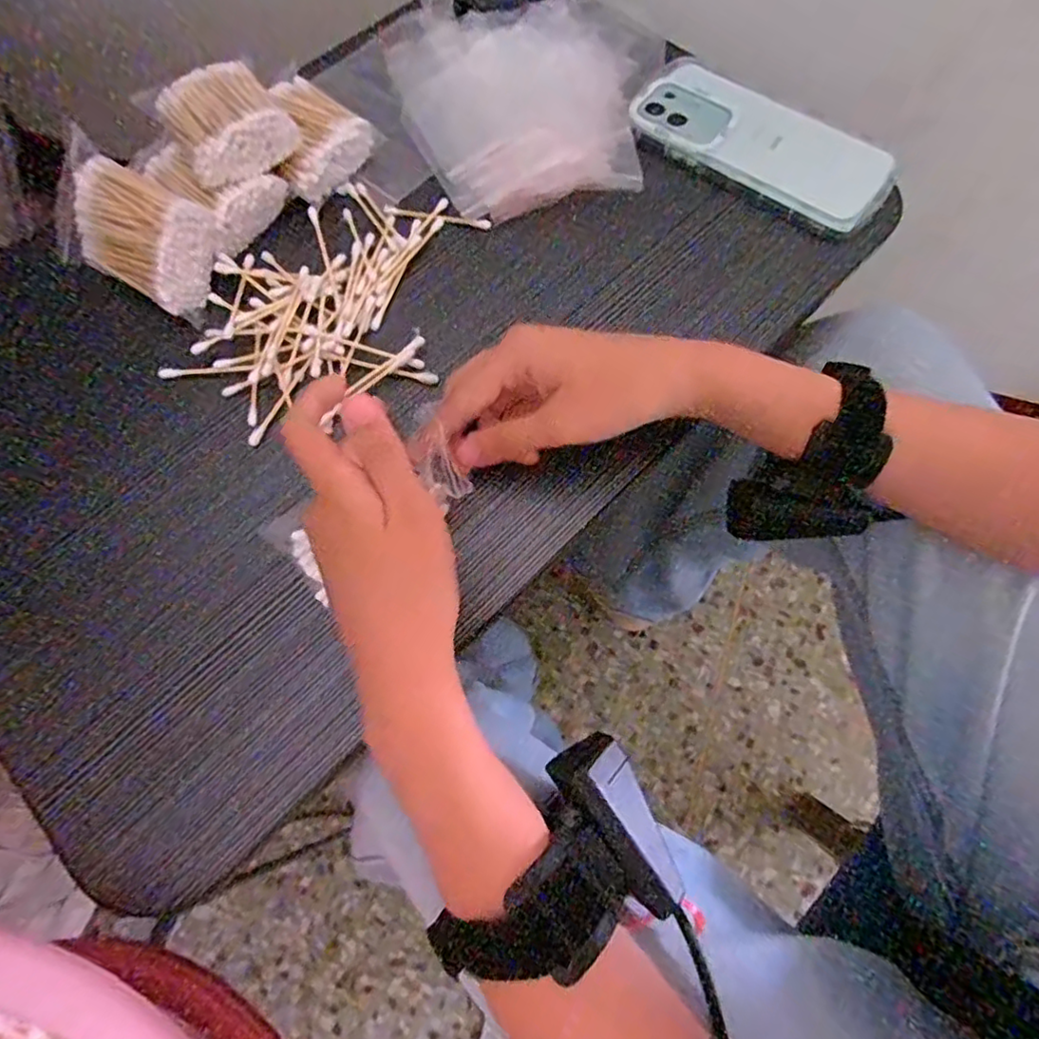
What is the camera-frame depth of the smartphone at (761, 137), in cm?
39.2
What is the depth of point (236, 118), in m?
0.350
